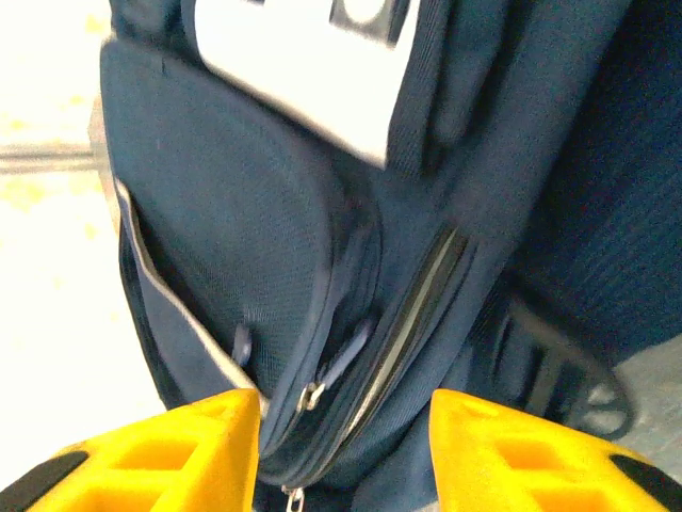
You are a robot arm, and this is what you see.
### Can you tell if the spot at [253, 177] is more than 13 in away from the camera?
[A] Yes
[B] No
B

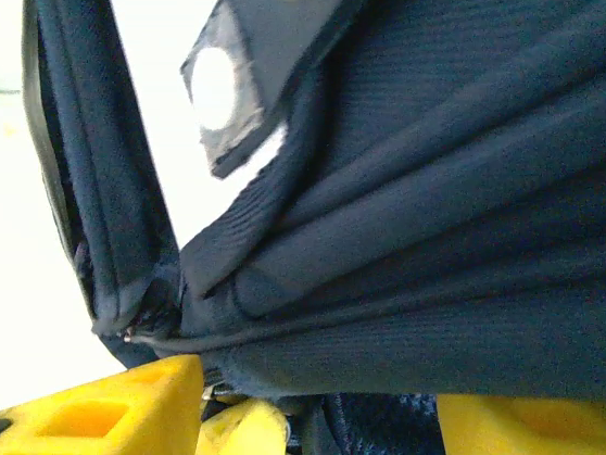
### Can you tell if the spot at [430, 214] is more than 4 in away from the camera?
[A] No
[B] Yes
A

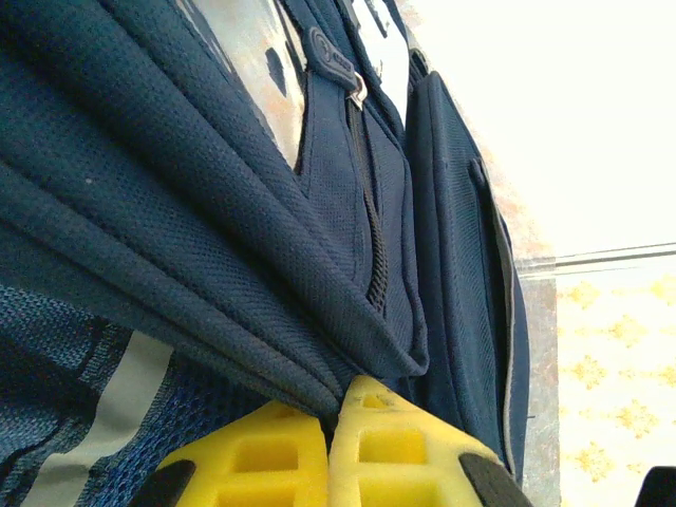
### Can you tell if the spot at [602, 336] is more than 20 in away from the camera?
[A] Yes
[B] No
A

